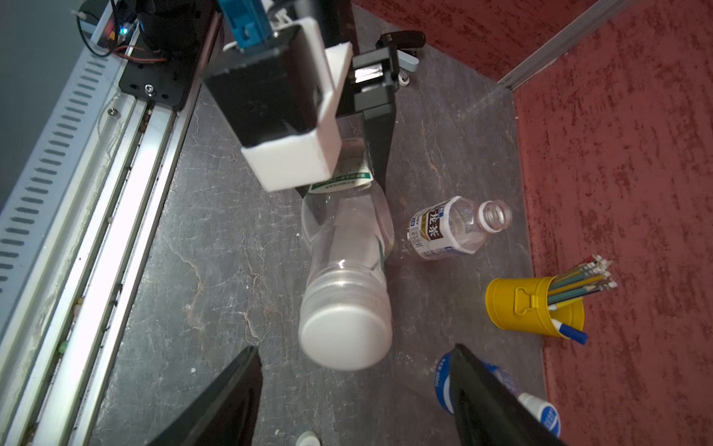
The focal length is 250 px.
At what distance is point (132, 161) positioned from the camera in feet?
1.05

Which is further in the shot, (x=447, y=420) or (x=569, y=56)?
(x=569, y=56)

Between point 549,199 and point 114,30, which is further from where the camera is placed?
point 549,199

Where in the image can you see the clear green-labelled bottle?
[347,231]

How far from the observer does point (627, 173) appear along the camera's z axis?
471 millimetres

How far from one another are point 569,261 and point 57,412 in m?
0.81

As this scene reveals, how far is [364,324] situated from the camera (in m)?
0.10

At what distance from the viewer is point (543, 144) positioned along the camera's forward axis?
63.0 centimetres

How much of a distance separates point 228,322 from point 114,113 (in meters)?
0.29

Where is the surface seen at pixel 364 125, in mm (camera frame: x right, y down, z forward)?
(7, -53, 152)

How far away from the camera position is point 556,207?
0.57 meters

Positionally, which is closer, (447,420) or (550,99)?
(447,420)

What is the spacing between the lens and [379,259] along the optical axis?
13.2 centimetres

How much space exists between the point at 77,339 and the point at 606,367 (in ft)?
2.57

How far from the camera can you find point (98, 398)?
10.25 inches

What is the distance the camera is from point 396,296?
0.42 m

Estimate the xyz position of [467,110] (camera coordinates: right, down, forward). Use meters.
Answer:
(0.279, -0.243, 0.605)

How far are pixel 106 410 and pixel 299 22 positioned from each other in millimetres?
387
